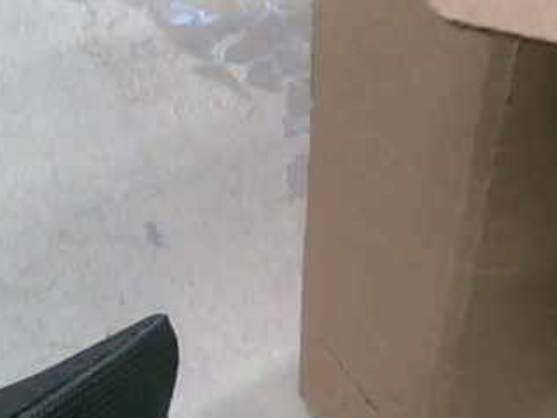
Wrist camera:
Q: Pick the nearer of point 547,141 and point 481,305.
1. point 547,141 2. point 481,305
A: 1. point 547,141
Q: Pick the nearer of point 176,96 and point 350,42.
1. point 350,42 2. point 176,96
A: 1. point 350,42
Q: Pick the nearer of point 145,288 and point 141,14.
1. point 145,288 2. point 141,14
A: 1. point 145,288
